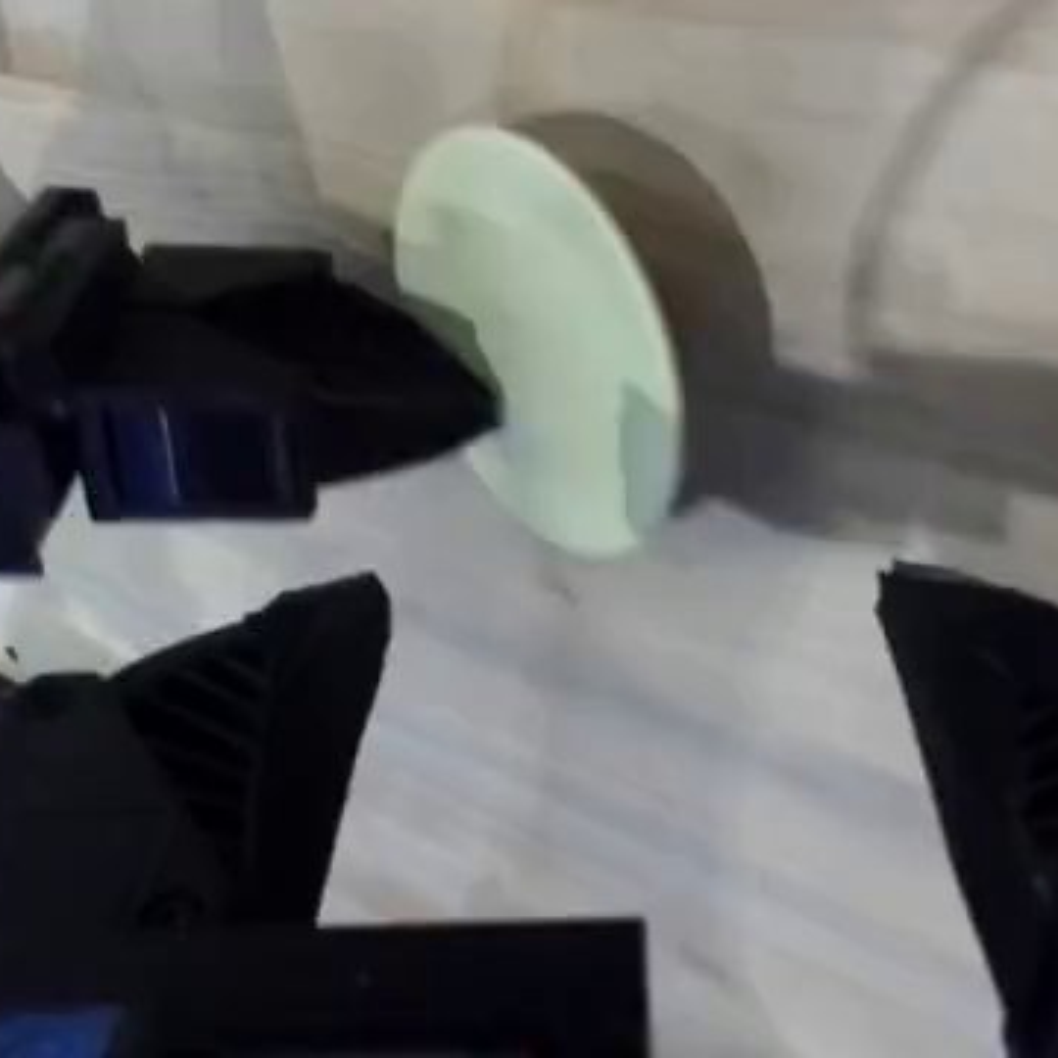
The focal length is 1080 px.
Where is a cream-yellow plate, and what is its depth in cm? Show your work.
Position in the image: (527, 289)
Edge pixels: (463, 130), (629, 547)
Apparent span = √((629 − 463)² + (547 − 130)²) = 449 px
Actual span ≈ 11.6 cm
Distance from the camera = focal length × actual span ÷ apparent span = 1080 × 11.6 ÷ 449 = 27.9 cm
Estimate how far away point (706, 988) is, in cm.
37.4
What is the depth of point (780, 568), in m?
0.297
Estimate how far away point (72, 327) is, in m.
0.246
